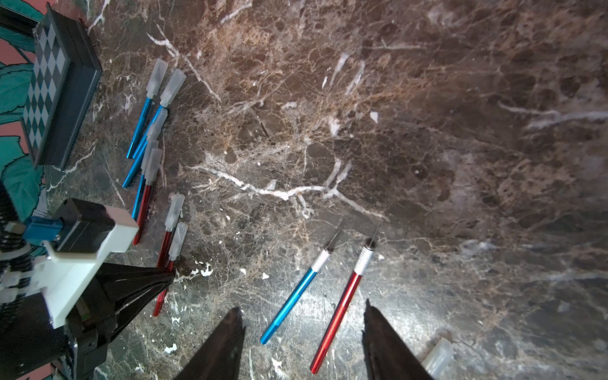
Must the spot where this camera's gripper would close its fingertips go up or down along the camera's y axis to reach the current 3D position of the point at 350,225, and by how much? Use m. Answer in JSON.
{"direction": "up", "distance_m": 0.028}

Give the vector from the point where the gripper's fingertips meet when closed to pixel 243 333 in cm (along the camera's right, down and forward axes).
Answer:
(-2.6, 0.7, 0.0)

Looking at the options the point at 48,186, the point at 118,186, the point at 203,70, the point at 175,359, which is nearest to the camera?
the point at 203,70

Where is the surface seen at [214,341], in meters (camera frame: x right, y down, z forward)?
(-0.029, 0.046, 0.071)

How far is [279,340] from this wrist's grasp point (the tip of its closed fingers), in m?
0.136

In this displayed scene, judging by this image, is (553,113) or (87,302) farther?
(87,302)

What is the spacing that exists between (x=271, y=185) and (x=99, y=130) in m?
0.366

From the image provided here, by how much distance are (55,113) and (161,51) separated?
258 mm

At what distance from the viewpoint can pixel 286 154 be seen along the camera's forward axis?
0.631 feet

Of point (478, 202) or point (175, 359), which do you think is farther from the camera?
point (175, 359)

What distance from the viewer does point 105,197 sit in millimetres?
363

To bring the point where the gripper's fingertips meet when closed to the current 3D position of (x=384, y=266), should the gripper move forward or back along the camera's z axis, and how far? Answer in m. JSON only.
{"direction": "forward", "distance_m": 0.062}

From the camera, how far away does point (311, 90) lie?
7.03 inches

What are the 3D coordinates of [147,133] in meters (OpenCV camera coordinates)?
(-0.202, -0.075, 0.279)

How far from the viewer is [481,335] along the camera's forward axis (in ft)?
0.434

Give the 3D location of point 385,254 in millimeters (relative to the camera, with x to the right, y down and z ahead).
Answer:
(62, 41, 157)

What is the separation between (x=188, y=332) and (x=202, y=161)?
20.2 centimetres

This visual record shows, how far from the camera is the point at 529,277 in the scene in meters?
0.121

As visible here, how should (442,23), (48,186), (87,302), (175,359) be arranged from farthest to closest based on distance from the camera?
(48,186) → (175,359) → (87,302) → (442,23)

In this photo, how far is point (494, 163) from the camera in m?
0.126

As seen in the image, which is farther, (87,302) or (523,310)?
(87,302)

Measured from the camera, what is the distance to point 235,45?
215mm

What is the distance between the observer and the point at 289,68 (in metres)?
0.187

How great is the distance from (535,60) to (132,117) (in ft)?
1.397

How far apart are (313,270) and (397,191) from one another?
0.288ft

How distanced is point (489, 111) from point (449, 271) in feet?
0.312

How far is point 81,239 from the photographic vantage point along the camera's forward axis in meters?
0.164
